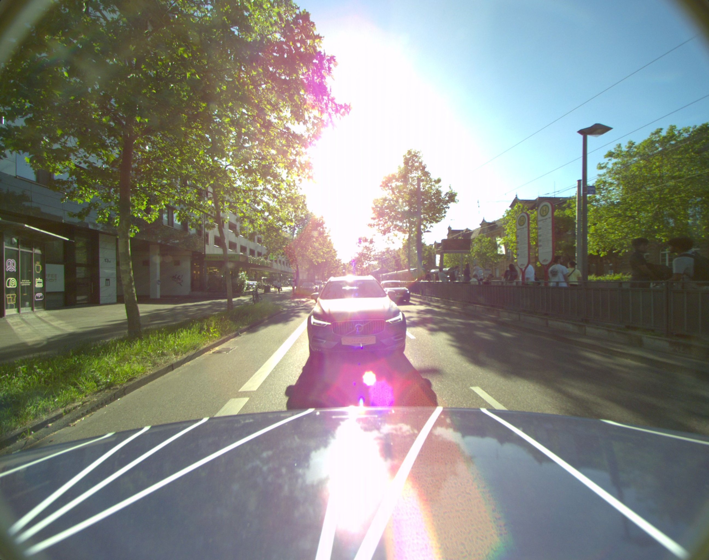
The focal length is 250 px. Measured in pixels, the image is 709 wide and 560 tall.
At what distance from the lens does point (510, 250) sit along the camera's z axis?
190 feet

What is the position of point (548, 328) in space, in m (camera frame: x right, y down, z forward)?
(4.94, 1.18, 6.40)

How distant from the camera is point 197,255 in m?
23.9

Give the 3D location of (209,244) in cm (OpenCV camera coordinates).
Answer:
(-1727, -451, 2938)

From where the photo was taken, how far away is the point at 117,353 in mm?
4679

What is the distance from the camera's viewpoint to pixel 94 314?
11.4 m

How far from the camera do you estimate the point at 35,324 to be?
8963 mm

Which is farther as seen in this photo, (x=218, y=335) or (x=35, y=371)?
(x=218, y=335)

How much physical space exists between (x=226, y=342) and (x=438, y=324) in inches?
269

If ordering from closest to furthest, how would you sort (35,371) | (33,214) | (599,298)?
(35,371)
(599,298)
(33,214)

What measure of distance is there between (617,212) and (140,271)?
46395 millimetres

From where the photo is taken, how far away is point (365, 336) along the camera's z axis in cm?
453

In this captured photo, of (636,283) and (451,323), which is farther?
(451,323)

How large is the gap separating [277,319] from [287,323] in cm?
131

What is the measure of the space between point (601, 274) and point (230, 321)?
68952 millimetres

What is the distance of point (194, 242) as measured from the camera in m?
22.2

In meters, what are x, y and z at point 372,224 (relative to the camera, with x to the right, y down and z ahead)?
(1.46, -5.18, 22.31)

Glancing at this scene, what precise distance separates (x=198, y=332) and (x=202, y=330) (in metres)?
0.25

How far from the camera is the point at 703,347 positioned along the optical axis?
377cm

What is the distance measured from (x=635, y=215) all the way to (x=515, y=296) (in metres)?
32.9

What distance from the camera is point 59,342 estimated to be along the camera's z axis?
266 inches

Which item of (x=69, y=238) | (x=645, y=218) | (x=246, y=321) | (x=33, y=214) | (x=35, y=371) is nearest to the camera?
(x=35, y=371)
